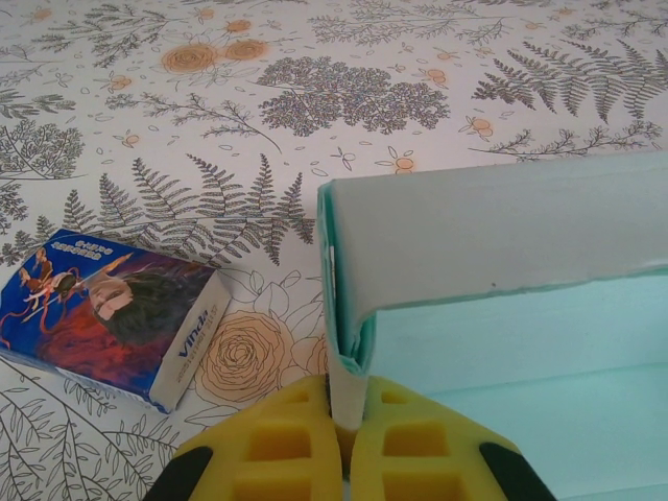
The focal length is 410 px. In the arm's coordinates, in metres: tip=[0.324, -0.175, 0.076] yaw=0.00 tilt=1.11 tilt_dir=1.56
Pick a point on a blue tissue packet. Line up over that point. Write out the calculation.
Blue tissue packet: pixel (105, 311)
Going straight down, the gripper lands at: (345, 399)
Gap right in the picture ≈ -0.084 m
Gap up in the picture ≈ 0.041 m
Picture right, in the arm's axes = (cos(yaw), sin(yaw)) = (cos(0.00), sin(0.00)) = (1.000, 0.000)
Picture up, in the arm's axes = (-sin(yaw), cos(yaw)) = (0.000, 1.000)
Move = gap right * picture right + gap up * picture up = -0.084 * (1.000, 0.000) + 0.041 * (0.000, 1.000) = (-0.084, 0.041) m
New position = tip + move = (0.324, -0.175) + (-0.084, 0.041) = (0.240, -0.134) m
Length of the move = sqrt((-0.084)^2 + 0.041^2) = 0.093 m
Lined up to begin with (within 0.02 m)? 0.093 >= 0.02, so no
